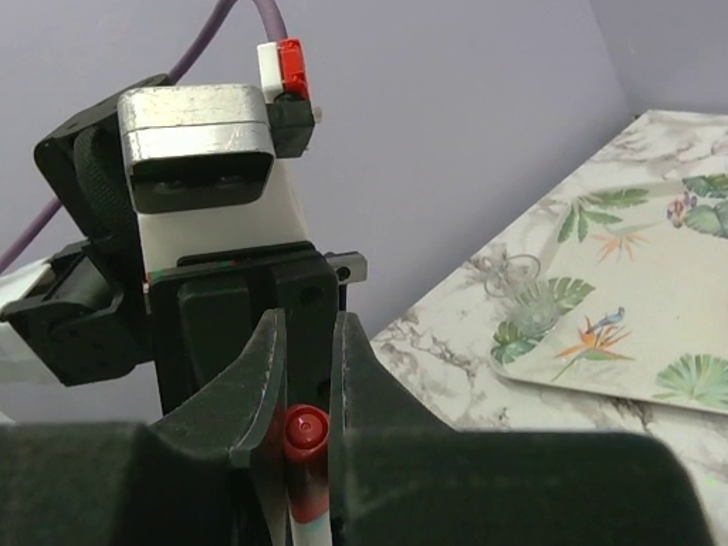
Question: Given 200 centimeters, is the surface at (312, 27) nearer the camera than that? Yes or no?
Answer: Yes.

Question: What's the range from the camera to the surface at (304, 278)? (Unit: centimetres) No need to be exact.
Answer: Roughly 18 centimeters.

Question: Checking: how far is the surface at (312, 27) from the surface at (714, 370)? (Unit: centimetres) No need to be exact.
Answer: Roughly 55 centimeters.

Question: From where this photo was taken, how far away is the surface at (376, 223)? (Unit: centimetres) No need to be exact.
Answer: Roughly 79 centimeters.

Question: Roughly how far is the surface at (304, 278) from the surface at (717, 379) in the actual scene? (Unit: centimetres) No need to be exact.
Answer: Roughly 41 centimeters.

